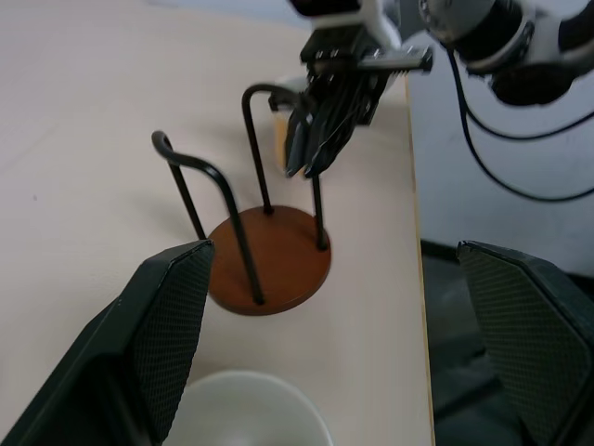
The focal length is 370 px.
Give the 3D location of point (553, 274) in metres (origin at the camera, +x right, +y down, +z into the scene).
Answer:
(0.052, 0.010, 0.073)

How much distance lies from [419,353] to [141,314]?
23.7 centimetres

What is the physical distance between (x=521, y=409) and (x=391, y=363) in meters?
0.185

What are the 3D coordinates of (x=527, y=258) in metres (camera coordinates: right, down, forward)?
(0.050, 0.007, 0.079)

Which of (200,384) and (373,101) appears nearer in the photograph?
(200,384)

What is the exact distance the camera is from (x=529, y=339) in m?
0.072

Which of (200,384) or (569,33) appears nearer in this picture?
(200,384)

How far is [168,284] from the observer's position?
7.2 centimetres

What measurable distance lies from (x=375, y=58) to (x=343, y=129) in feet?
0.158

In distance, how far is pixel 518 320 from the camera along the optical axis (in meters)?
0.076

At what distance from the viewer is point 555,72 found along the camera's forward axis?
0.944 feet

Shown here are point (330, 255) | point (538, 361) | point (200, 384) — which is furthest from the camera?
point (330, 255)

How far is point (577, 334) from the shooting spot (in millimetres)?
61

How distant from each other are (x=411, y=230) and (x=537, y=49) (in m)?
0.176

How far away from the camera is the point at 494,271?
0.086 meters

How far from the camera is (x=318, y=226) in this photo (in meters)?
0.297

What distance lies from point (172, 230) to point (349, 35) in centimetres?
19.9

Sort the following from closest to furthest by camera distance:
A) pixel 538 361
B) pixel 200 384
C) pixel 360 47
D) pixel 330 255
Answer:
pixel 538 361
pixel 200 384
pixel 360 47
pixel 330 255

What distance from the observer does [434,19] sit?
0.279 meters

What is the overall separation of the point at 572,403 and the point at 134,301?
0.079 meters

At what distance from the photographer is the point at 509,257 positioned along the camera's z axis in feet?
0.265

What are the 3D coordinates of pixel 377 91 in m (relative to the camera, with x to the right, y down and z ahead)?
(0.053, -0.088, 0.240)

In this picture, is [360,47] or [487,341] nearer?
[487,341]
